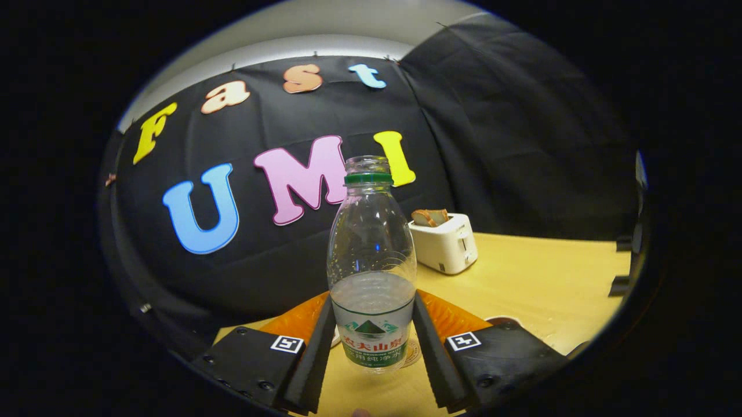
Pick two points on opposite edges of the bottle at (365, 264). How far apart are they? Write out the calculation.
Actual size: about 5.8 cm
Edge pixels: (327, 264), (416, 264)
Size in pixels = 416 - 327 = 89 px
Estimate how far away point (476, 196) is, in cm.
95.1
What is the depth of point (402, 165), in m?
0.85
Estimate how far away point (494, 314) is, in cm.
27.3
